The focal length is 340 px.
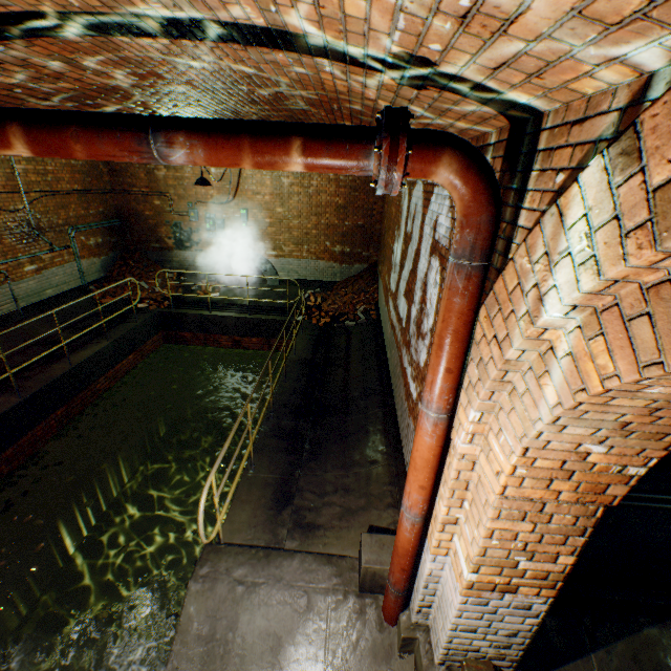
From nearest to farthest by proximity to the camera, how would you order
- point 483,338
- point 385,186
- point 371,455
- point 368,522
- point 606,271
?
point 606,271
point 385,186
point 483,338
point 368,522
point 371,455

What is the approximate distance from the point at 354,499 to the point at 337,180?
31.8 ft

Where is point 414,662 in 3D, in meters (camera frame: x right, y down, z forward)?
(0.74, 3.03, 3.12)

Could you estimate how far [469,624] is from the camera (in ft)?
8.53

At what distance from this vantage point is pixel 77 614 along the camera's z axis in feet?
23.8

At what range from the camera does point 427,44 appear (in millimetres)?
1341

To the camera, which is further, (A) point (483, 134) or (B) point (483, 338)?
(A) point (483, 134)

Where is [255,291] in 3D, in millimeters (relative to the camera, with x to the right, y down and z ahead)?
(-2895, -1570, 12109)

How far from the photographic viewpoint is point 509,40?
113cm

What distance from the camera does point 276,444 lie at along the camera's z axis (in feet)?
18.6

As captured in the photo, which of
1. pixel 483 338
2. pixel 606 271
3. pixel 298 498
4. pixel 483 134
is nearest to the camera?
pixel 606 271

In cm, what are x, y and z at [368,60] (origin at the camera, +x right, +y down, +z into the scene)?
(17, -139, 170)

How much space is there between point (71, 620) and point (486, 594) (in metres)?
9.22

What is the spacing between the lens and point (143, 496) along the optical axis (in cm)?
984

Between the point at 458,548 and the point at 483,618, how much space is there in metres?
0.57

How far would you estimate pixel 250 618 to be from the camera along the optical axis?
3297 mm

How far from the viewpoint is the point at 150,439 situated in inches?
429

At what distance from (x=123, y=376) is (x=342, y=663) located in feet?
28.9

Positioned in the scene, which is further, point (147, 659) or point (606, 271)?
point (147, 659)

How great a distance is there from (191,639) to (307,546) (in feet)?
4.48

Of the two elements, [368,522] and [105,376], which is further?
[105,376]

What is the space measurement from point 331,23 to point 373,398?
556cm

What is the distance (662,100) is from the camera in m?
0.86
